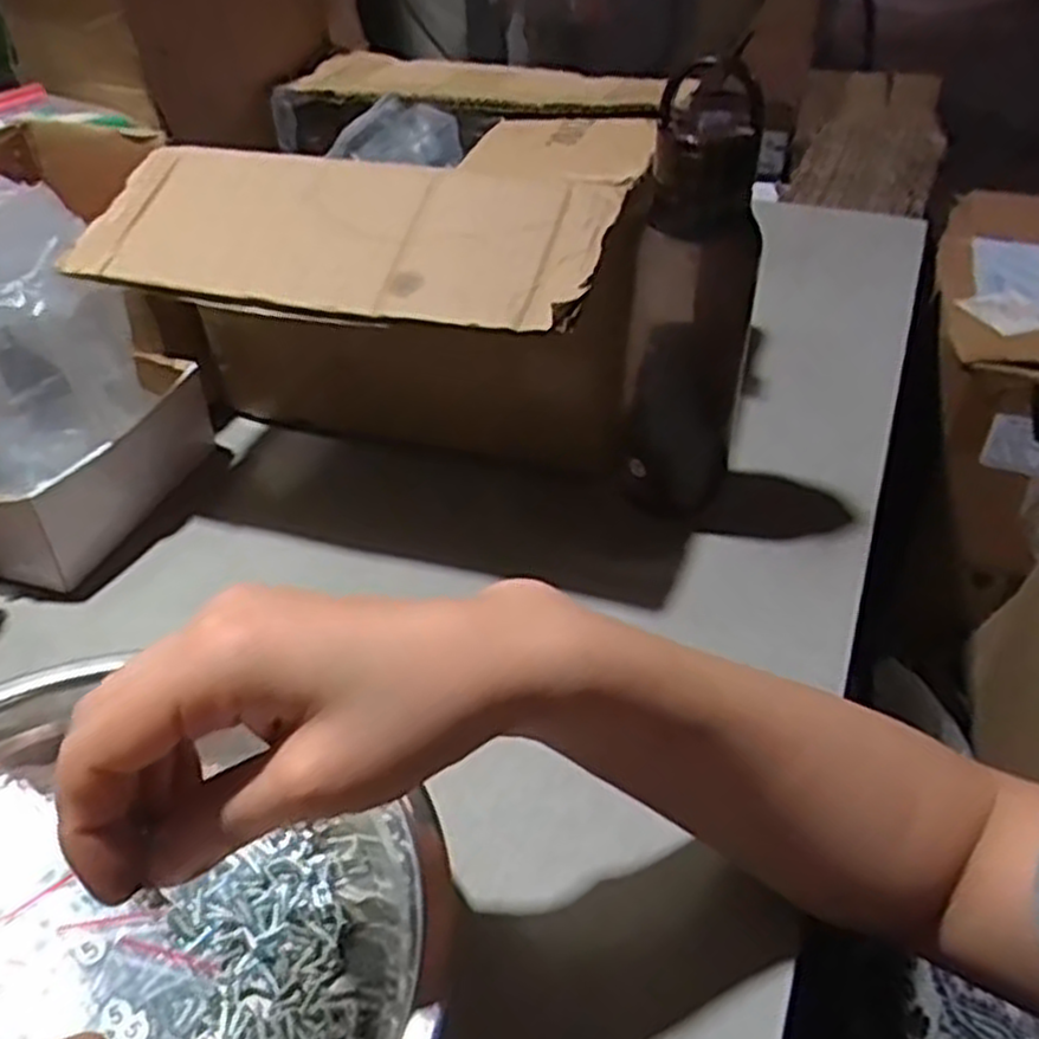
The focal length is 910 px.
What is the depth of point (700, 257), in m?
0.487
